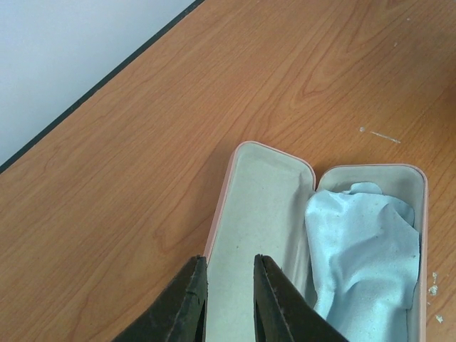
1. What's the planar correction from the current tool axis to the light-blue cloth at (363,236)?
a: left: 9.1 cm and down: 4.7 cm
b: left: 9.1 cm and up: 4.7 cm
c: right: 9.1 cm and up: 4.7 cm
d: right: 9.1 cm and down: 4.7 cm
d
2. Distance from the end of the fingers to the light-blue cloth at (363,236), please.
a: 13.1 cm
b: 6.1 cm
a
